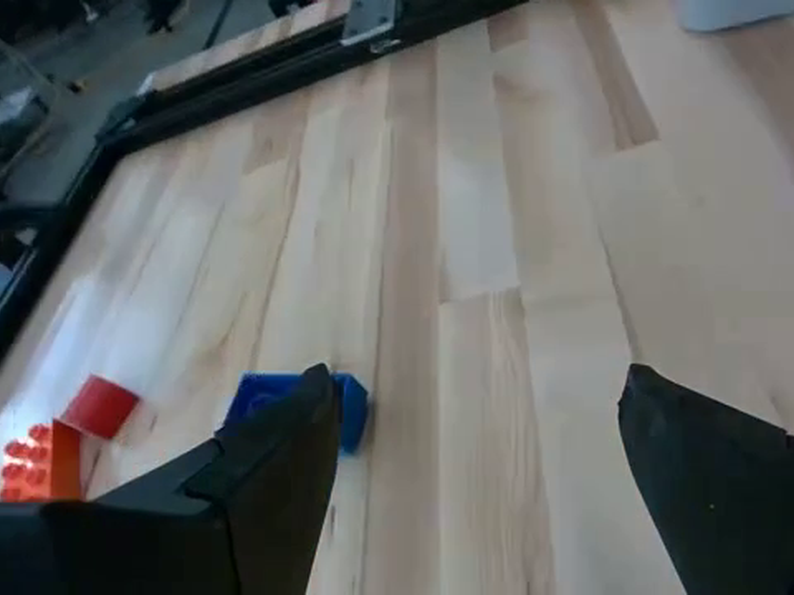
Question: If someone looks at this photo as it is, which side, right or left, should they search for the orange block @ (43, 455)?
Answer: left

Question: Which direction, right or left, do you sweep the red block @ (98, 412) to get it closer to the gripper, as the camera sees it?
Answer: right

